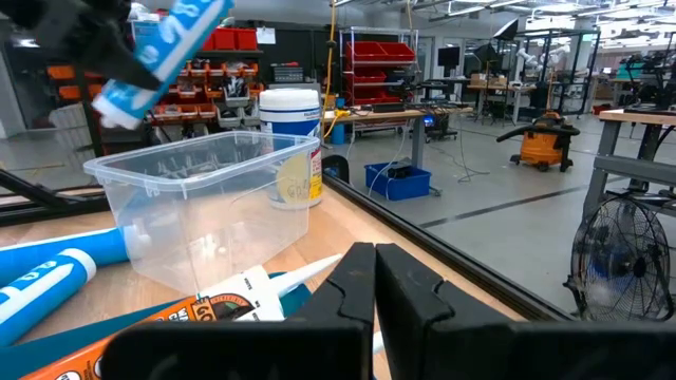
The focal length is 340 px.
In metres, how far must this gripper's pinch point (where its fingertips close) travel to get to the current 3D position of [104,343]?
0.23

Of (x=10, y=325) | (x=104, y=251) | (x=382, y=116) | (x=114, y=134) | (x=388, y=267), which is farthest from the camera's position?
(x=382, y=116)

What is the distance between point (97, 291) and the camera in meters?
0.40

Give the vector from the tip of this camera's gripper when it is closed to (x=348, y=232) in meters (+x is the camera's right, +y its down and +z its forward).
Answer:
(0.002, 0.046, 0.425)

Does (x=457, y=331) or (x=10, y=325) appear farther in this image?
(x=10, y=325)

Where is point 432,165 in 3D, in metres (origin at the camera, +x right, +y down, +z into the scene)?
(1.026, -0.287, 3.800)

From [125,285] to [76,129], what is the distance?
2521 millimetres

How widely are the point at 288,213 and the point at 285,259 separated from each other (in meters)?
0.06

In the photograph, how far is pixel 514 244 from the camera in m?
2.12

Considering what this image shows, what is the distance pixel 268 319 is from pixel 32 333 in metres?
0.27

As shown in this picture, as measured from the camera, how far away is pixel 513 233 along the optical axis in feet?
7.40

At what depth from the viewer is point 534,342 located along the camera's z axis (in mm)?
35

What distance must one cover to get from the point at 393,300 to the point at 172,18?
1.374ft

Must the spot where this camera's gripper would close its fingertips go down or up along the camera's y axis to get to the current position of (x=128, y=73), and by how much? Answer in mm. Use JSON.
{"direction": "up", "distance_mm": 149}

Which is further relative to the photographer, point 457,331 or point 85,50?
point 85,50

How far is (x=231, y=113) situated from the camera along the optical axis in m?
2.20

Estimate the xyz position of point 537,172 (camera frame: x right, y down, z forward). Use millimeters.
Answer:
(2021, -189, 3492)

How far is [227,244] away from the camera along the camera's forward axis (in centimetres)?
38.6

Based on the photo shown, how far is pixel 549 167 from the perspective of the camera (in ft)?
11.91

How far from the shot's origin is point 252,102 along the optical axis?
7.220 feet

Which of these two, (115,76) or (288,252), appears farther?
(288,252)

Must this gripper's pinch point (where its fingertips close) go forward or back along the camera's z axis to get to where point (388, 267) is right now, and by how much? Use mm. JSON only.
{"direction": "back", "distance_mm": 26}

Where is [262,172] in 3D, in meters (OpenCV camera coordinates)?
(-0.094, -0.022, 0.415)

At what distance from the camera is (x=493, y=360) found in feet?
0.13

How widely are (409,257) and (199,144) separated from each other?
507 millimetres

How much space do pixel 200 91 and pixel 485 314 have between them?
7.816 ft

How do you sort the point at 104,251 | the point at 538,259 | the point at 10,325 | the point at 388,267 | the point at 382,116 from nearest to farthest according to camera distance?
1. the point at 388,267
2. the point at 10,325
3. the point at 104,251
4. the point at 538,259
5. the point at 382,116
